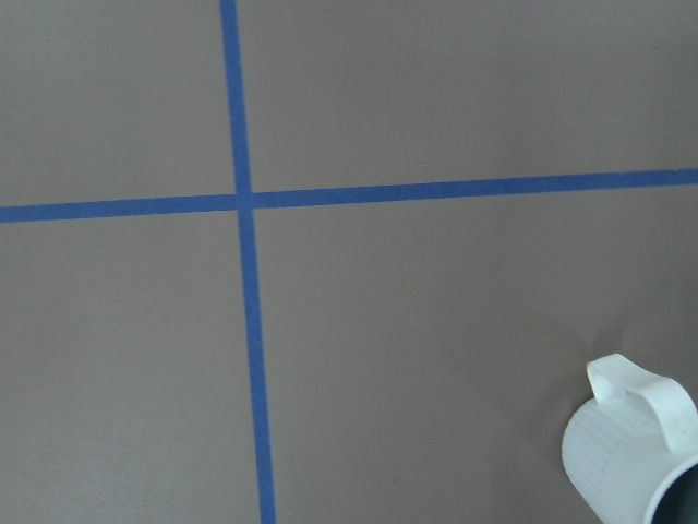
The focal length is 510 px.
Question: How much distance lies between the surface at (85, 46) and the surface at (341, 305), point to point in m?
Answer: 0.222

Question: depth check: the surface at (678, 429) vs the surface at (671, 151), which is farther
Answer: surface at (671, 151)

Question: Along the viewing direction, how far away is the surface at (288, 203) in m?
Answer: 0.314

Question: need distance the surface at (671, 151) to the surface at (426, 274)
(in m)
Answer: 0.168

